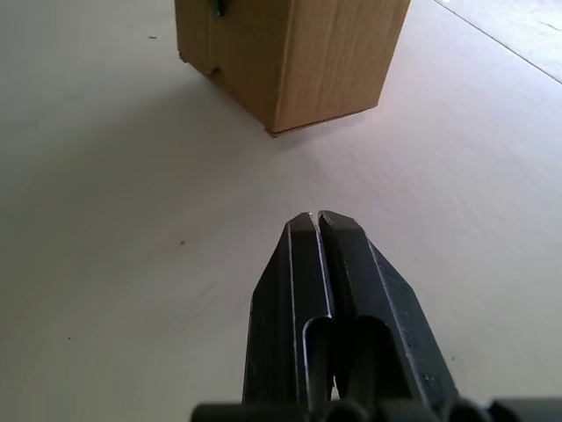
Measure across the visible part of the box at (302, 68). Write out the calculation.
True span ≈ 10.9 cm
Opposite edges: (194, 68), (388, 68)
Span in the image = 388 - 194 = 194 px
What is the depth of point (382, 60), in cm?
18.1
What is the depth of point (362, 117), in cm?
19.8
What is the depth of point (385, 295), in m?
0.063
